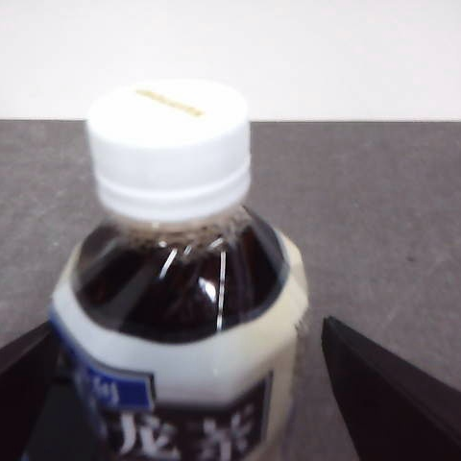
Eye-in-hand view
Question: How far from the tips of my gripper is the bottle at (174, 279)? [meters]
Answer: 0.044 meters from the fingertips.

